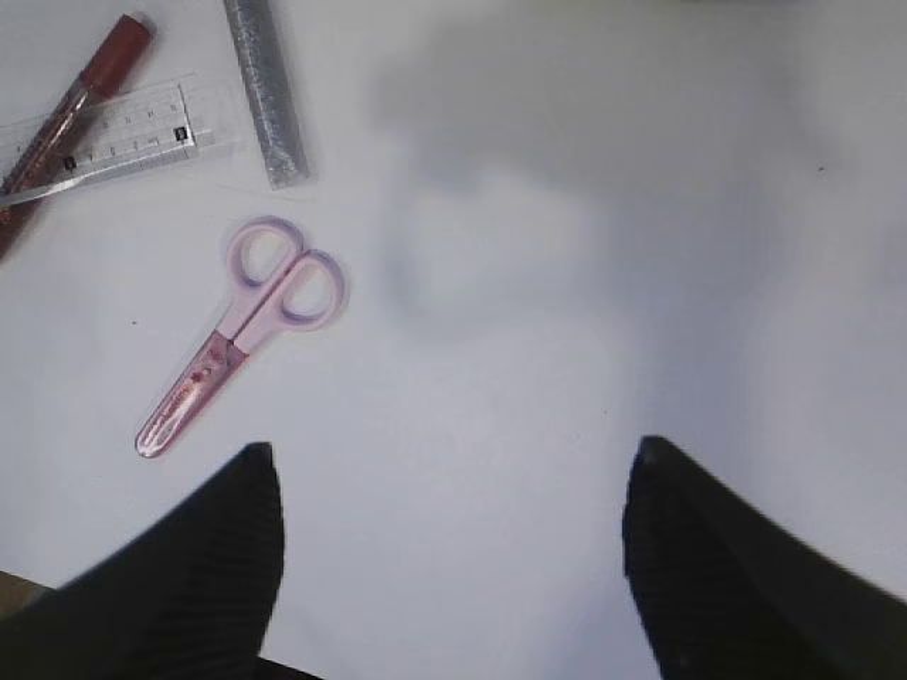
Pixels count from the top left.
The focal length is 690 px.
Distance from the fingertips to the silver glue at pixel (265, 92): 210 mm.
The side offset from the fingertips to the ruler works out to 140 mm to the left.
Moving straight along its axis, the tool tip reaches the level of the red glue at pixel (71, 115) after 200 mm.
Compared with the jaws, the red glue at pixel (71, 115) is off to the left.
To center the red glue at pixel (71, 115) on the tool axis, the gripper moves 151 mm to the left and 28 mm up.
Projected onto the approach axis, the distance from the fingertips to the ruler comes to 196 mm.
